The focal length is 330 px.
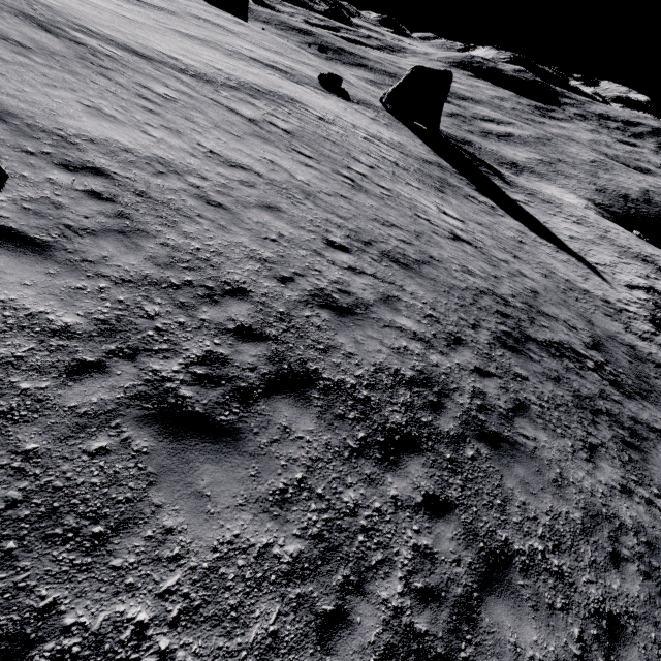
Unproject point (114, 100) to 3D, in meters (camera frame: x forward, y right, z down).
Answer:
(9.72, -6.36, -6.76)

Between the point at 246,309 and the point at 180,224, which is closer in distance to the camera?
the point at 246,309

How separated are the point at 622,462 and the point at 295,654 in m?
9.44

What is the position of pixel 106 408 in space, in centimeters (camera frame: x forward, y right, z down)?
(398, -270, 94)

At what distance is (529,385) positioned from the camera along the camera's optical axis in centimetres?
895

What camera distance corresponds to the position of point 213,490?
3979 millimetres

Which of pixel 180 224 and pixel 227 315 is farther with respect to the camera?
pixel 180 224

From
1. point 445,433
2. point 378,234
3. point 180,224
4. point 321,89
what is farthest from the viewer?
point 321,89

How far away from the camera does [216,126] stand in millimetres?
11875

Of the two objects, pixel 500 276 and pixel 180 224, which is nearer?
pixel 180 224

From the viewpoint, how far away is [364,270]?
9.22 m

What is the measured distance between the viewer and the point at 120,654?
284 cm

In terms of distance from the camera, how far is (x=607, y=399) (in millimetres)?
10797

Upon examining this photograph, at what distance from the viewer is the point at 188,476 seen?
13.0ft

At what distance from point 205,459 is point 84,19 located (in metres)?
22.4

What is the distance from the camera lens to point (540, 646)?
4512 mm

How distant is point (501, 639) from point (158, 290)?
712cm

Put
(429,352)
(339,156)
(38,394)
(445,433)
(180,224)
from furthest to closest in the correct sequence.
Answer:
(339,156)
(429,352)
(180,224)
(445,433)
(38,394)

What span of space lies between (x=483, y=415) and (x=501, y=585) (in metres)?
3.11

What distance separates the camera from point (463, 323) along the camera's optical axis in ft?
31.7

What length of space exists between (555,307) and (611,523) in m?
10.4

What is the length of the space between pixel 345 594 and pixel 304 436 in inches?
77.0

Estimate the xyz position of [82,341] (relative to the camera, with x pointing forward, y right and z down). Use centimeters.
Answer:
(439, -330, 14)
